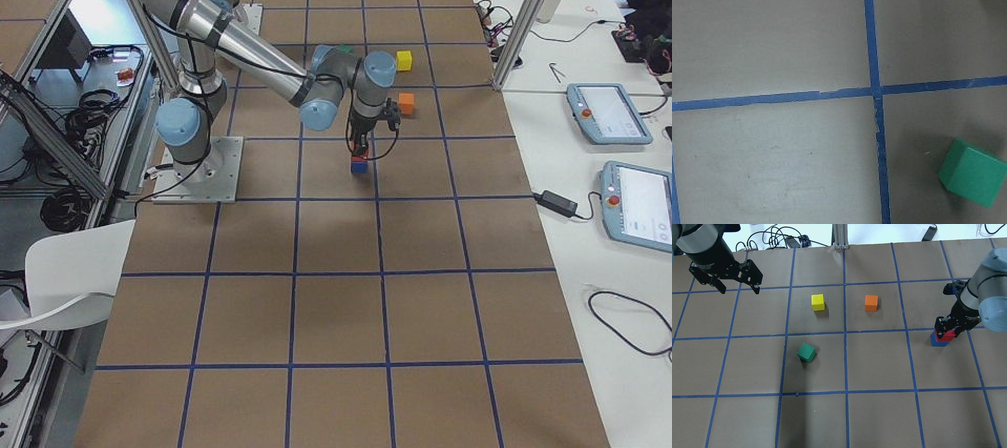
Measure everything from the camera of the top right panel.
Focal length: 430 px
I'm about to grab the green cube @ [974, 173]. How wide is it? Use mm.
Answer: Approximately 65 mm
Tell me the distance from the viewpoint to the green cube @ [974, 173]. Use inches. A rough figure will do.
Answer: Approximately 17 in
